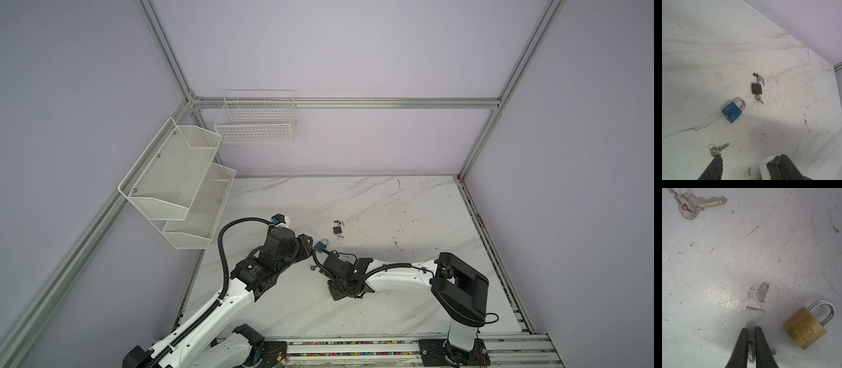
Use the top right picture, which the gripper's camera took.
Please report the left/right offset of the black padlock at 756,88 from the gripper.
Right 15 mm.
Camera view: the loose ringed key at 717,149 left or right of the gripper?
Left.
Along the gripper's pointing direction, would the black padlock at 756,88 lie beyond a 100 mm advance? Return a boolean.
True
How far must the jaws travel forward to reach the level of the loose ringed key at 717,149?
109 mm.
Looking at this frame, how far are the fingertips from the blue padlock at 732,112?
182 mm.
